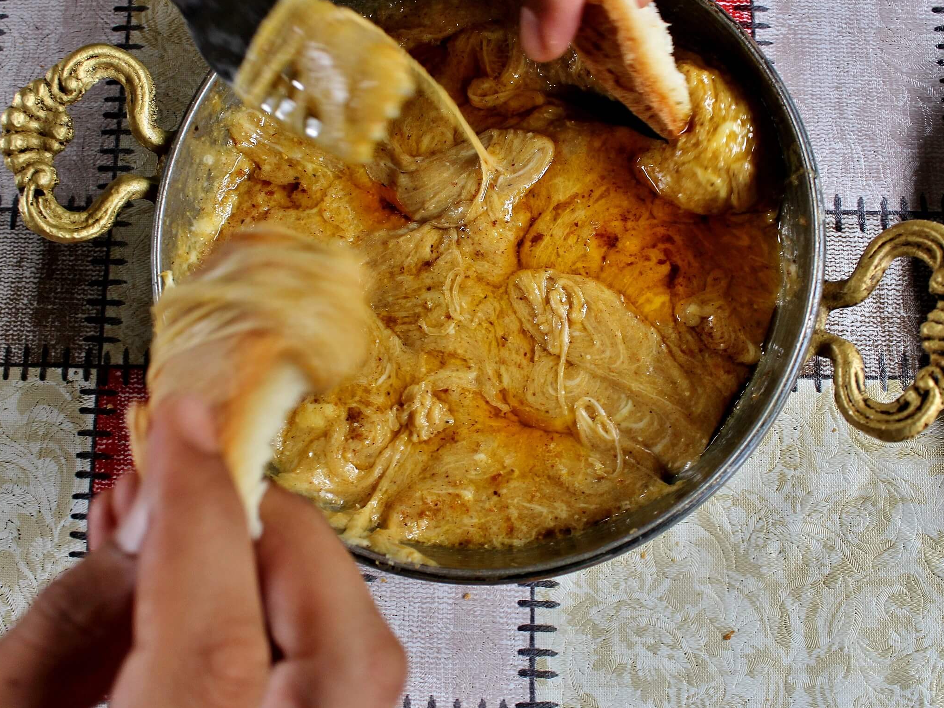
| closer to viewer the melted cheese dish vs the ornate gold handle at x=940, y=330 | ornate gold handle |
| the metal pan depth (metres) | 0.332 |
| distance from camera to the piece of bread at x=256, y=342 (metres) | 0.241 |
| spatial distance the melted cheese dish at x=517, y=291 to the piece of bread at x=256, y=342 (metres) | 0.145 |
